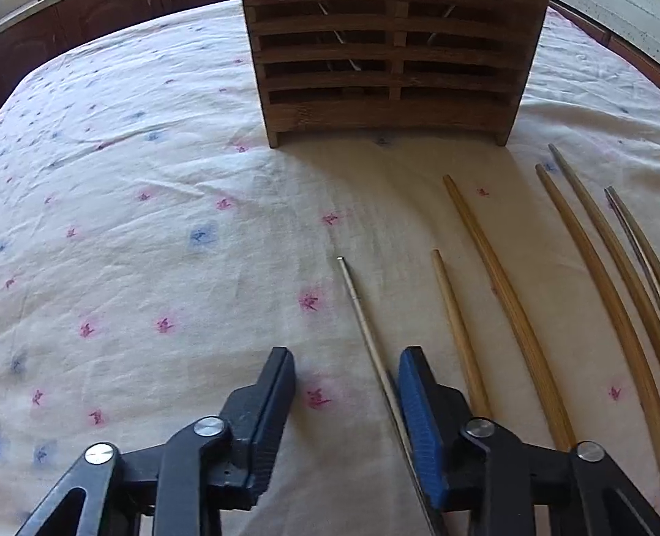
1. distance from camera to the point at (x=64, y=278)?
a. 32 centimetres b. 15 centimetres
b. 15 centimetres
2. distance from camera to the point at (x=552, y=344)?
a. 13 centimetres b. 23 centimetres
a. 13 centimetres
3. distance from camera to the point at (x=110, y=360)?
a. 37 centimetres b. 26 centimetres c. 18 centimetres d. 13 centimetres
d. 13 centimetres
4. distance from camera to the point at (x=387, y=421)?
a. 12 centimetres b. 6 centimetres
a. 12 centimetres
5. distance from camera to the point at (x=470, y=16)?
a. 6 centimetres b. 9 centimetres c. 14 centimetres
c. 14 centimetres
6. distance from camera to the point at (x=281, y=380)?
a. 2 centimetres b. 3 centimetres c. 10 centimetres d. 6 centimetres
c. 10 centimetres
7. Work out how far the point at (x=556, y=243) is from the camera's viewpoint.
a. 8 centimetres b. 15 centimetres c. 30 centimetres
b. 15 centimetres
